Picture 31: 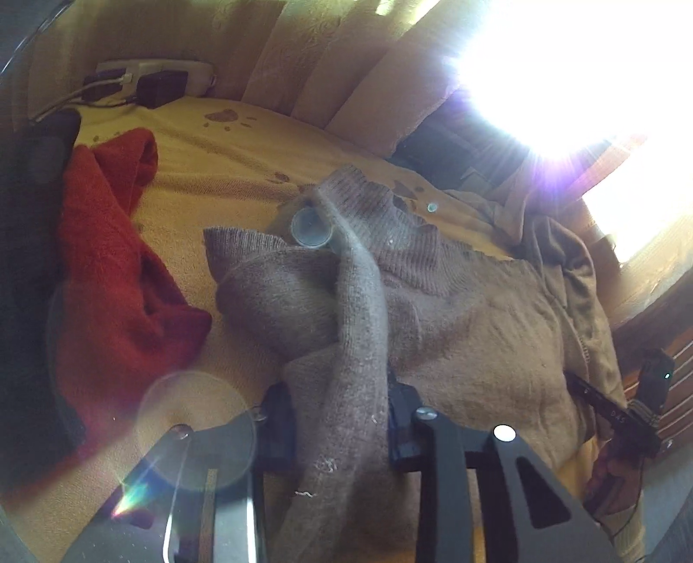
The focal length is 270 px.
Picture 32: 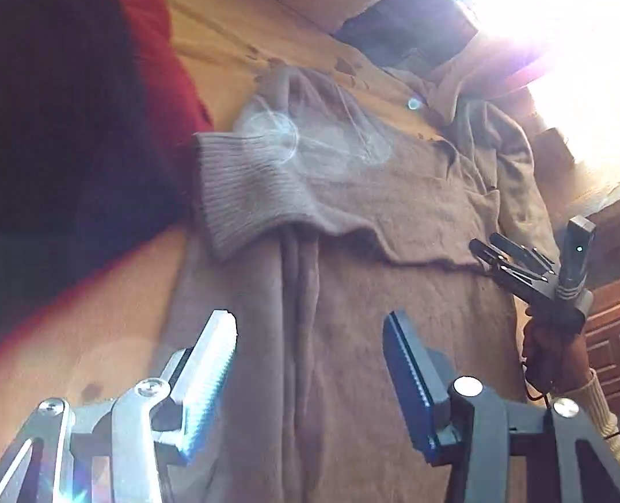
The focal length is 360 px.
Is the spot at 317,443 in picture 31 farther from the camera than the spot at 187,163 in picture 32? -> No
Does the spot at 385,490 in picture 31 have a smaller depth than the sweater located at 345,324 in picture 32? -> Yes
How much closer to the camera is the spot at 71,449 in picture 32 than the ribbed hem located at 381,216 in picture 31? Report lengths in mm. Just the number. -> 125
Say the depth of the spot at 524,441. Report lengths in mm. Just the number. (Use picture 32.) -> 68
